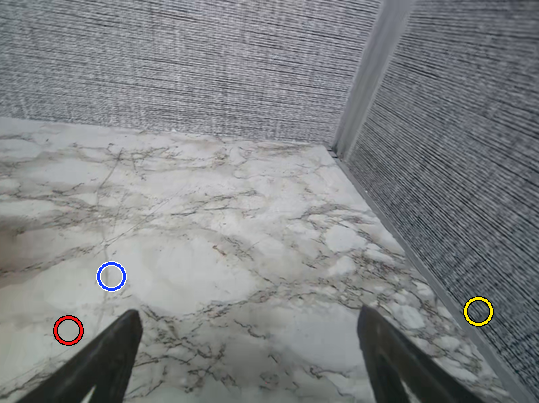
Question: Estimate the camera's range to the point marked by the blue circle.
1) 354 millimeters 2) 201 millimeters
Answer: 2) 201 millimeters

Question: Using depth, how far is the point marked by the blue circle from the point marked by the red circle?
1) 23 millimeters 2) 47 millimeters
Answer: 2) 47 millimeters

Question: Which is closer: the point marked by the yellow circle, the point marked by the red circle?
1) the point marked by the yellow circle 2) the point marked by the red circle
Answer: 2) the point marked by the red circle

